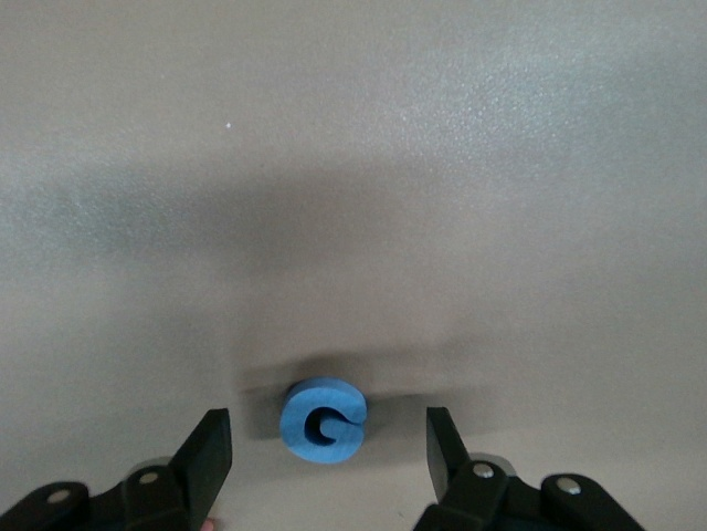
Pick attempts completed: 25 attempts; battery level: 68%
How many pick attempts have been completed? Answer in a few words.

25 attempts

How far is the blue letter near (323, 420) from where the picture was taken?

around 6.0 in

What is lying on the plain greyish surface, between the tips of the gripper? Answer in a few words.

A blue letter G

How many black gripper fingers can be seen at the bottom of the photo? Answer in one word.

Two

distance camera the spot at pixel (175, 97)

around 5.3 in

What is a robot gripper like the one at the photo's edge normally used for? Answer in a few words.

Grasping and holding objects

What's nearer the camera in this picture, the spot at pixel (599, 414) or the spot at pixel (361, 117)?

the spot at pixel (361, 117)

